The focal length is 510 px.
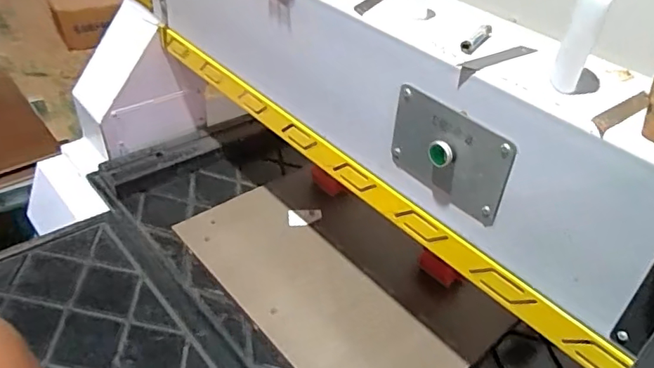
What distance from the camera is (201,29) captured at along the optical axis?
948 mm

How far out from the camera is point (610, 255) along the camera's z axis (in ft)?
1.448

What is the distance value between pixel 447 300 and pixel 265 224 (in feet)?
1.150

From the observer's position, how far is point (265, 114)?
796mm

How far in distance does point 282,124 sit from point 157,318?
0.348 metres

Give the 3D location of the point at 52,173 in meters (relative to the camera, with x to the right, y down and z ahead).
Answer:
(-0.576, -0.025, 1.141)

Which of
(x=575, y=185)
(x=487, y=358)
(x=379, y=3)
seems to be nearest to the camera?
(x=575, y=185)

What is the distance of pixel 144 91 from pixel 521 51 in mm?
755

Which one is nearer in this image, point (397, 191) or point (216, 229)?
point (397, 191)

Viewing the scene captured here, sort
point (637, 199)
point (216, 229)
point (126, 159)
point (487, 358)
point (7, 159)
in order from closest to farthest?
point (637, 199) → point (487, 358) → point (216, 229) → point (126, 159) → point (7, 159)

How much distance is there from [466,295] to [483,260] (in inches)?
11.49

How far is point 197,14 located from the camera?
36.80 inches

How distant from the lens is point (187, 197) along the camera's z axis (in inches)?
40.83

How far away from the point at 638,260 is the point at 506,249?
0.138 meters

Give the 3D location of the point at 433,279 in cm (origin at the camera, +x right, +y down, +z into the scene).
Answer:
(18.3, 16.2, 87.4)

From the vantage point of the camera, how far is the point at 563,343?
0.518 meters

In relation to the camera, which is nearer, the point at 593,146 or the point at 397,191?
the point at 593,146

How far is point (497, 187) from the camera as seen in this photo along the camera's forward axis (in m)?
0.510

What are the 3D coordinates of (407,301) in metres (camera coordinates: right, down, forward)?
(0.141, 0.203, 0.890)

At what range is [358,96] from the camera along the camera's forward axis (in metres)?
0.641

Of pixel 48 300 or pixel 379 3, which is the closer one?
pixel 379 3

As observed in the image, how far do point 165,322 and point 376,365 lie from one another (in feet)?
1.062

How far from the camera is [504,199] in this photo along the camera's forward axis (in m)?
0.510
